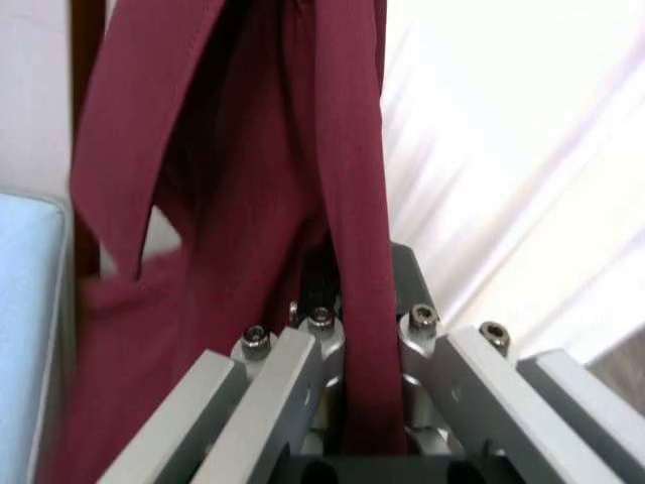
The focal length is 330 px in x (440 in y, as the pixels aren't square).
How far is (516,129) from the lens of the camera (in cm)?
40.9

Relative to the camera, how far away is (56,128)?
1.813ft

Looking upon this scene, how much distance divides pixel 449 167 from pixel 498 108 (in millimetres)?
77

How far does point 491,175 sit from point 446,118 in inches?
3.17

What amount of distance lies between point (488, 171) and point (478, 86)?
0.083 meters

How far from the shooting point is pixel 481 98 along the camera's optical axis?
16.34 inches

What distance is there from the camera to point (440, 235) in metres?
0.449

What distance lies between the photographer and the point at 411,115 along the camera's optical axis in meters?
0.469

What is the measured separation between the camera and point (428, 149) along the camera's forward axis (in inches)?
17.88

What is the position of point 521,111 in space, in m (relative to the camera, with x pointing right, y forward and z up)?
(0.252, 0.405, 0.124)

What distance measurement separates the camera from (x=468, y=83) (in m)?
0.420

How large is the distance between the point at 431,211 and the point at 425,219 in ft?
0.039

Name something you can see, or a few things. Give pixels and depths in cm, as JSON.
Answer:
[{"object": "white curtain", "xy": [503, 151], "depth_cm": 41.4}]

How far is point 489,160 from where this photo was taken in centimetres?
41.9

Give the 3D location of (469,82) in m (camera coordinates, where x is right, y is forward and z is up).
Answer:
(0.193, 0.420, 0.156)
